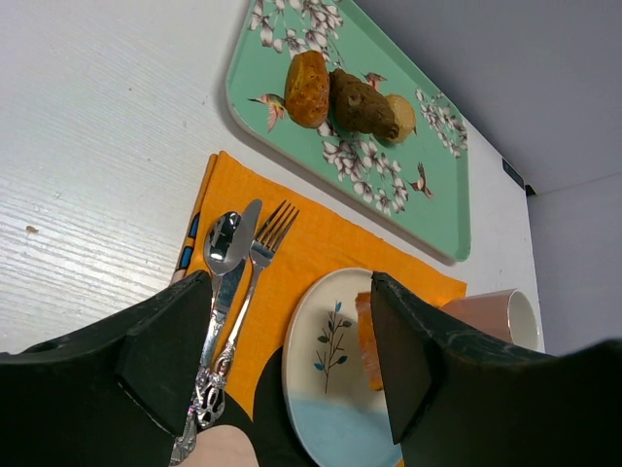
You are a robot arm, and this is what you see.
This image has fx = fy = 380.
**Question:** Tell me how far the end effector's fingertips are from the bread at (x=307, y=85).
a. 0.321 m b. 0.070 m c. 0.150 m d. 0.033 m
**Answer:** a.

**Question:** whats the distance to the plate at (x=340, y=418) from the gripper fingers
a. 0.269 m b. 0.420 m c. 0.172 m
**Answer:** a.

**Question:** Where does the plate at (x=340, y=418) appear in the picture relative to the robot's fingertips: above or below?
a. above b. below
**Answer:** b.

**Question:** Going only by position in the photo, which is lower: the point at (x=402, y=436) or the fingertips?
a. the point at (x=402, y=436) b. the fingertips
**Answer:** a.

